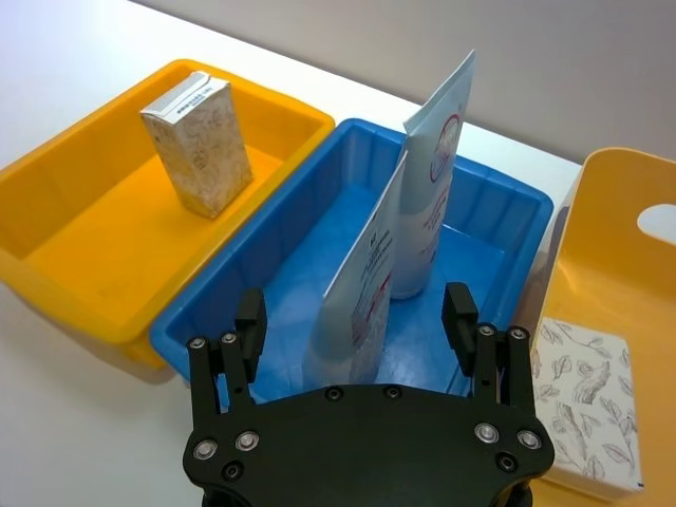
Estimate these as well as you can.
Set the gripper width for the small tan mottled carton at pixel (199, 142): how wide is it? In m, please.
0.07 metres
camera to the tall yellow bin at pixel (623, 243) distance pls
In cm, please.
31 centimetres
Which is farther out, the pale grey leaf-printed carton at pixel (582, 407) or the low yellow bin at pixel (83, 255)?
the low yellow bin
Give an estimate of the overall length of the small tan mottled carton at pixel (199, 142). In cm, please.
10 centimetres
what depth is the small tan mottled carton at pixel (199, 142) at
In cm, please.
30 centimetres
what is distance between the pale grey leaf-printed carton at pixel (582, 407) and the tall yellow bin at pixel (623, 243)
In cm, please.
13 centimetres
